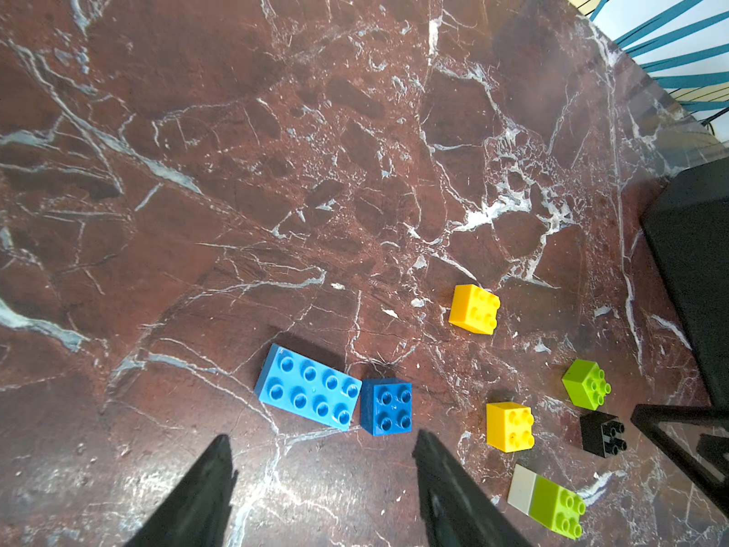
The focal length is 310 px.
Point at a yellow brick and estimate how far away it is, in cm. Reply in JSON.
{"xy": [508, 416], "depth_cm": 25.7}
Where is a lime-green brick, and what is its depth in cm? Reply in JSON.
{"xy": [584, 382], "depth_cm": 29.9}
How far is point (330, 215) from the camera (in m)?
0.231
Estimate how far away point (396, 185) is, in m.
0.256
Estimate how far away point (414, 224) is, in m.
0.260
